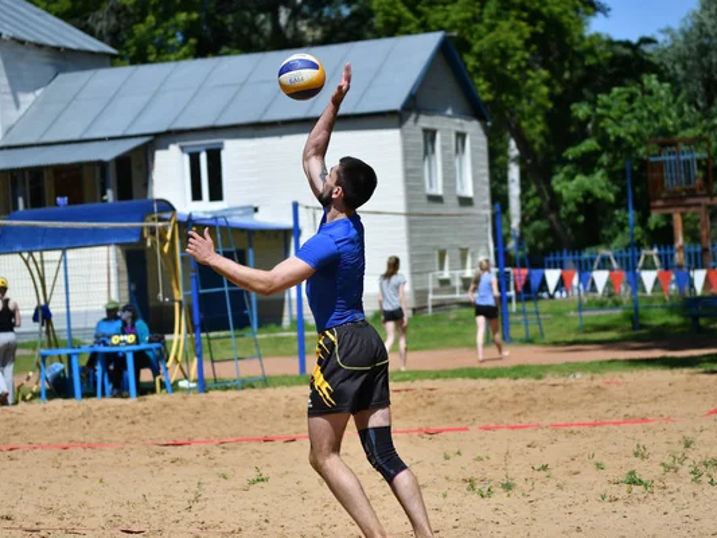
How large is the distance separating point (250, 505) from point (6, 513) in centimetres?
166

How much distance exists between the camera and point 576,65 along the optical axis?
4721cm

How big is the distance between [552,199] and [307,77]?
40210 millimetres

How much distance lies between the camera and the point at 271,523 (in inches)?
320

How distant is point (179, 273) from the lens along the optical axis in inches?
693

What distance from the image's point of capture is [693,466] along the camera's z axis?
30.6 ft

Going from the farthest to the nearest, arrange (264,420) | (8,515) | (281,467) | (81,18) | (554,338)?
1. (81,18)
2. (554,338)
3. (264,420)
4. (281,467)
5. (8,515)

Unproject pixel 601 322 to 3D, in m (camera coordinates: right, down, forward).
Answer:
(5.32, 1.16, 27.93)

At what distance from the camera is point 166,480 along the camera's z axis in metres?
10.0

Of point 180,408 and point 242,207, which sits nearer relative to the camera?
point 180,408

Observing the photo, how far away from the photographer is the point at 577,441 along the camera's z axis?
10965 millimetres

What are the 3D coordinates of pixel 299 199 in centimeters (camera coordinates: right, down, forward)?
(-158, -185, 3405)

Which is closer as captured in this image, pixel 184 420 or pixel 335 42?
pixel 184 420

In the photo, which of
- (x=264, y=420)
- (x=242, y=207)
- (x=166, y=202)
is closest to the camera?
(x=264, y=420)

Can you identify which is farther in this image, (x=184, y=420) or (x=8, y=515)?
(x=184, y=420)

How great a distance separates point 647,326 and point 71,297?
14.0m

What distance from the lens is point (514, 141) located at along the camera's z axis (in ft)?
153

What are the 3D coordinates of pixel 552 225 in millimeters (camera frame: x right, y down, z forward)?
(7172, -1619, 47324)

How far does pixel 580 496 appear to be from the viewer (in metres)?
8.53

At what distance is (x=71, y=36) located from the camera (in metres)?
39.7

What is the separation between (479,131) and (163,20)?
12925 mm

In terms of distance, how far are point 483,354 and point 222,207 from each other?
14.5 meters

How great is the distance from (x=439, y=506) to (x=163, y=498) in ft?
6.78
